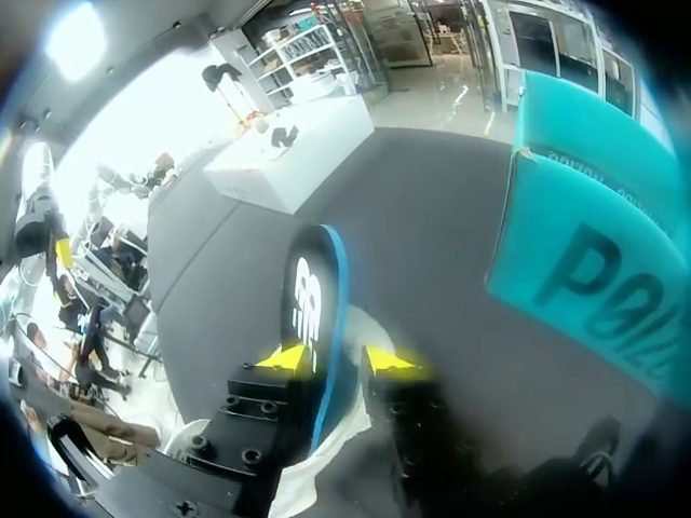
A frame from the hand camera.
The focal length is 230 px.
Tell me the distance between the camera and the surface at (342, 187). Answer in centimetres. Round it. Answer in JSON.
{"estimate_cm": 38}

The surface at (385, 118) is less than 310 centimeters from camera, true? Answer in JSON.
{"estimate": true}

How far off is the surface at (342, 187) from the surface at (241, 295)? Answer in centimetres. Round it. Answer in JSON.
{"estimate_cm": 24}

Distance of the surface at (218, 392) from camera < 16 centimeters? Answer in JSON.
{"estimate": false}

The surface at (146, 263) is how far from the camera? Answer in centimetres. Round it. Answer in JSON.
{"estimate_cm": 289}

